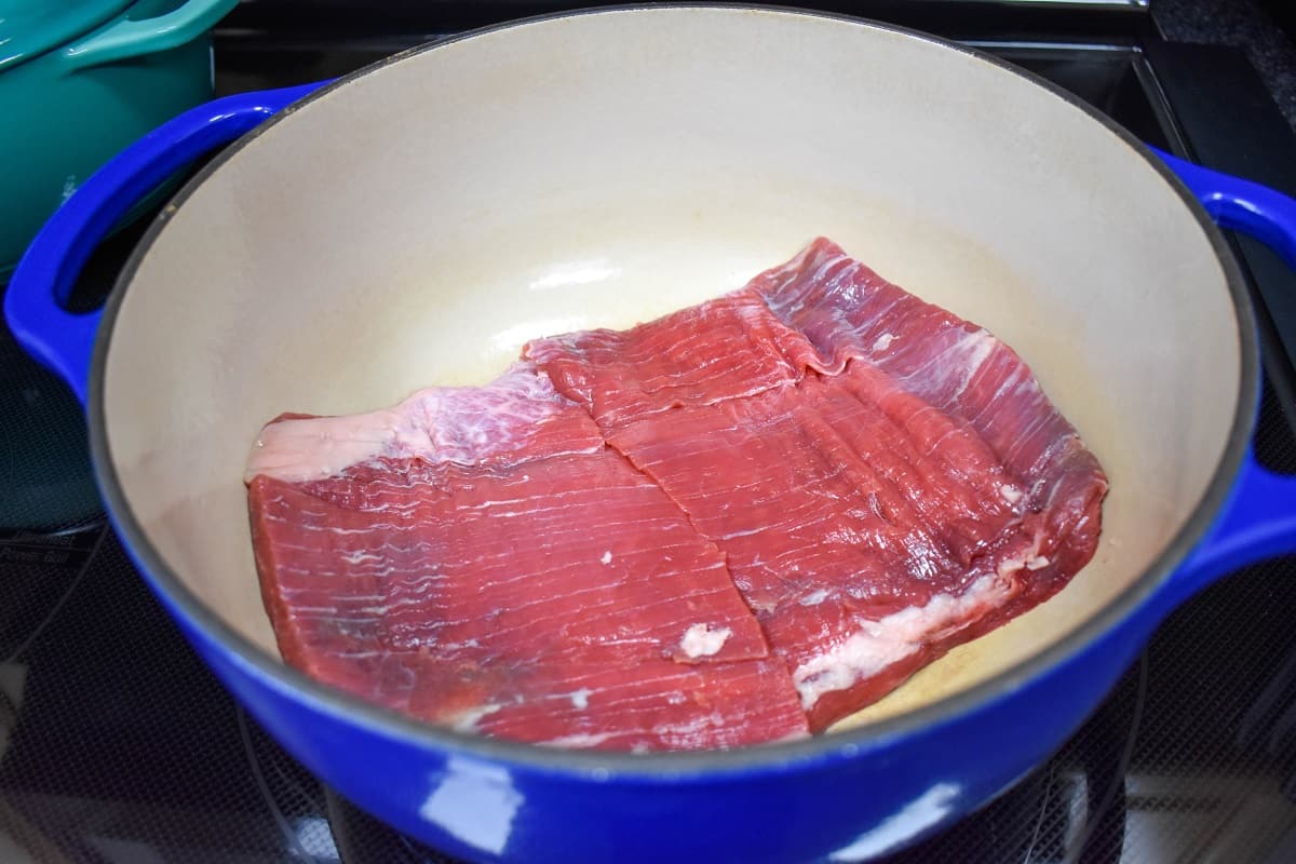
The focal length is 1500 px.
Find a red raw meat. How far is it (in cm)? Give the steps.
Pixel: (679, 518)
Edge pixels: (265, 583), (1094, 460)
Apparent size = √((1094 - 265)² + (583 - 460)²) = 838 px
Actual size ≈ 20.5 cm
Depth = focal length · actual size / apparent size = 1500 · 20.5 / 838 = 36.7 cm
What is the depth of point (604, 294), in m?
0.441
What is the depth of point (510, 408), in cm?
39.8
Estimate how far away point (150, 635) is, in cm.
36.5
